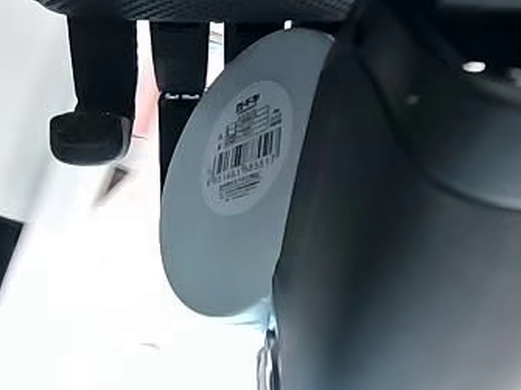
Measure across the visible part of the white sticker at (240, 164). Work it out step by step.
True size ≈ 2.9 cm
Opposite edges: (222, 213), (273, 81)
Size in the image = sqrt((273 - 222)^2 + (213 - 81)^2) = 142 px
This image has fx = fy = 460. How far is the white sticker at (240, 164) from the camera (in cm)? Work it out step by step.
Depth = focal length * true size / size in the image = 460 * 2.9 / 142 = 9.4 cm
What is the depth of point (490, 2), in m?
0.048
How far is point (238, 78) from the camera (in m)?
0.104
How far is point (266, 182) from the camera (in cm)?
8.7
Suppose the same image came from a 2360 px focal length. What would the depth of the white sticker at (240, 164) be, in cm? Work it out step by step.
Depth = focal length * true size / size in the image = 2360 * 2.9 / 142 = 48.2 cm
